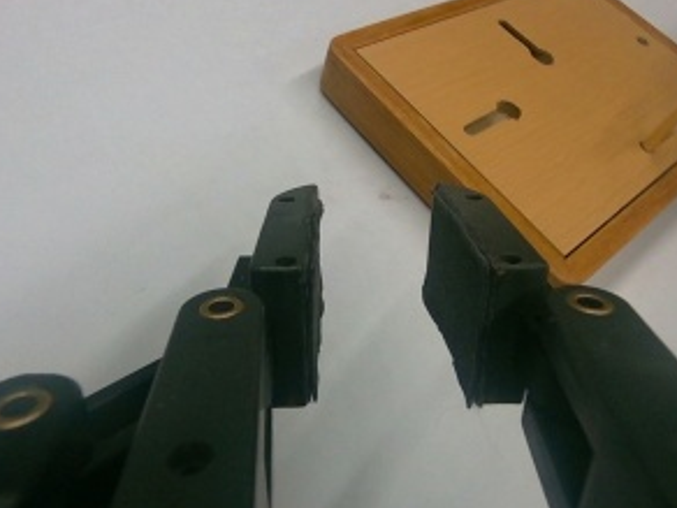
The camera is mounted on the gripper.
Q: Estimate depth: the point at (61, 367). Tell me briefly.
A: Its depth is about 12.5 centimetres.
Q: Distance between the point at (61, 367) and the point at (430, 66) please
Tell me briefly.
A: I get 16.2 centimetres.
Q: Of the point at (61, 233) and the point at (242, 353), which one is farther from the camera? Tell me briefly.
A: The point at (61, 233) is the farther one.
Q: Find the distance between the point at (654, 356) and the camera. Tell me briefly.
A: It's 6.4 centimetres away.
Q: quick check: the point at (235, 77) or the point at (84, 144) closer to cam? Tell me briefly.
A: the point at (84, 144)
Q: What's the depth to the point at (430, 66)? Tell me briefly.
A: Approximately 19.6 centimetres.
